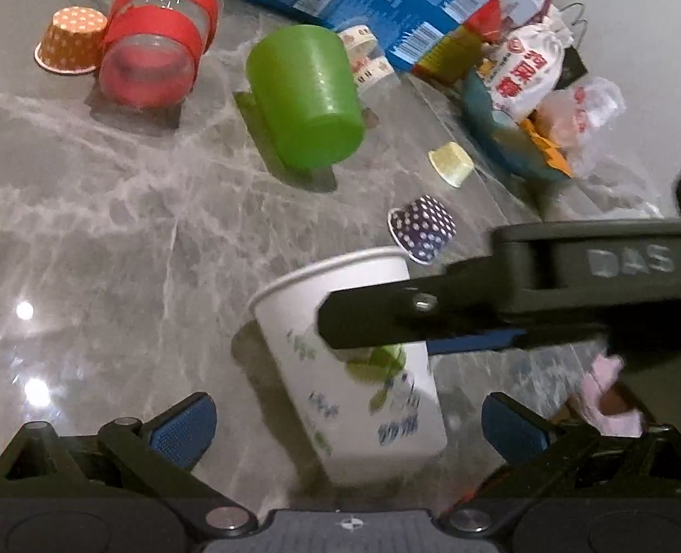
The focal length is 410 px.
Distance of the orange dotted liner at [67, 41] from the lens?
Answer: It's about 0.165 metres away.
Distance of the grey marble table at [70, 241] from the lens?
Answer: It's about 0.143 metres away.
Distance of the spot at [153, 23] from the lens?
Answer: It's about 0.162 metres away.
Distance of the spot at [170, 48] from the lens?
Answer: It's about 0.168 metres away.
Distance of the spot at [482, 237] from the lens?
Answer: It's about 0.398 metres away.
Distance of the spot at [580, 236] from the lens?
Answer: It's about 0.069 metres away.
